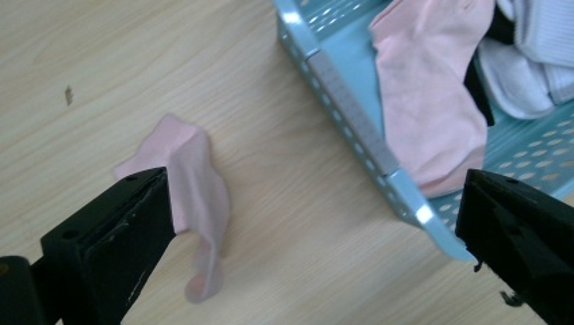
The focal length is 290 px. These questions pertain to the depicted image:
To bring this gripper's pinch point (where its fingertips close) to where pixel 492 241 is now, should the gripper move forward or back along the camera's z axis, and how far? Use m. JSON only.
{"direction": "back", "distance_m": 0.038}

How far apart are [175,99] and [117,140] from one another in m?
0.06

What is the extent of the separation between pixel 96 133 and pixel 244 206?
0.13m

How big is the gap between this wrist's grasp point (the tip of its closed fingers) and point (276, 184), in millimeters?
130

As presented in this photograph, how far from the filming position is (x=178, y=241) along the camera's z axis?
23.5 centimetres

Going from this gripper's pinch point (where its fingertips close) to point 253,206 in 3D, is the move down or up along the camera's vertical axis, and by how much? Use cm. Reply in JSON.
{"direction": "down", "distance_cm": 2.8}

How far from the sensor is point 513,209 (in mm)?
71

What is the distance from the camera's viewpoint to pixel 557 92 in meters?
0.25

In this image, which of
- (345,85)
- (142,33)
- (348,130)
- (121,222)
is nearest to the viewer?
(121,222)

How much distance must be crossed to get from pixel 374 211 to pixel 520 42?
171mm

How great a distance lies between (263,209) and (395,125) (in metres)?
0.13

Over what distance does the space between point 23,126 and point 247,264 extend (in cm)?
21.1

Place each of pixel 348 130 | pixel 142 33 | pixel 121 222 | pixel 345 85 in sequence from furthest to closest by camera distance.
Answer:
1. pixel 142 33
2. pixel 348 130
3. pixel 345 85
4. pixel 121 222

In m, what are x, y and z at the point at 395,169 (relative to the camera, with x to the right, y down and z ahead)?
(0.060, 0.004, 0.163)

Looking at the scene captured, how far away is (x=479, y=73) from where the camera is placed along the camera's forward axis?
0.818ft

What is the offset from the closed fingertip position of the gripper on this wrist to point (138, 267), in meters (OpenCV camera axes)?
(-0.047, 0.019, -0.040)

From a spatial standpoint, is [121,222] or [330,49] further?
[330,49]

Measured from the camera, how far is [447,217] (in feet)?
0.69

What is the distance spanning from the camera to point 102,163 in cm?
23.6

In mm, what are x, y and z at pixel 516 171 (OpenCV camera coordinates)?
(165, 6, 210)

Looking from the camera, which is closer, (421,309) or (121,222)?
(121,222)

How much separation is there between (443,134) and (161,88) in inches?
9.14

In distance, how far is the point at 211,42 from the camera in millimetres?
247

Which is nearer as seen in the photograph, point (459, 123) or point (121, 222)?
point (121, 222)

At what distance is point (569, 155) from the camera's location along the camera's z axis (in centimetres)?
19.0

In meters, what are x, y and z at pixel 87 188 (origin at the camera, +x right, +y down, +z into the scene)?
(-0.160, 0.021, 0.234)

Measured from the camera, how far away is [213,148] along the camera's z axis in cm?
24.1
